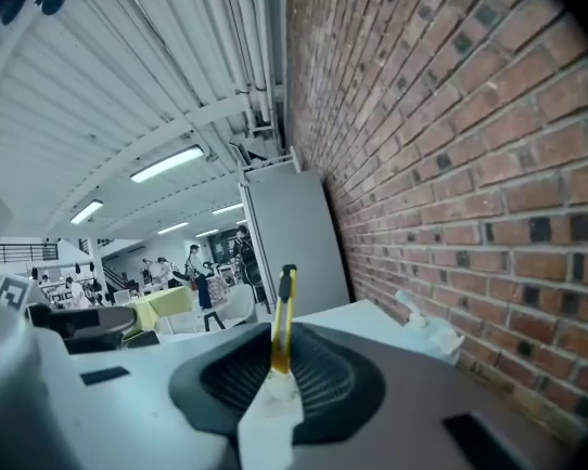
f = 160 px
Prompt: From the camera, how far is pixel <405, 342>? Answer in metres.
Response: 0.32

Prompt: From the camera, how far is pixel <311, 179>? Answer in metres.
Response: 1.08

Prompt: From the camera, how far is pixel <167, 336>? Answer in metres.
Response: 0.60

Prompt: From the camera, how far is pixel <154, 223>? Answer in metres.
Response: 3.57

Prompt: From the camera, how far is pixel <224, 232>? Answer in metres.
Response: 4.12

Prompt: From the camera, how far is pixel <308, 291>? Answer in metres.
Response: 1.05

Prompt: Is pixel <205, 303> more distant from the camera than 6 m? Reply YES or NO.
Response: NO

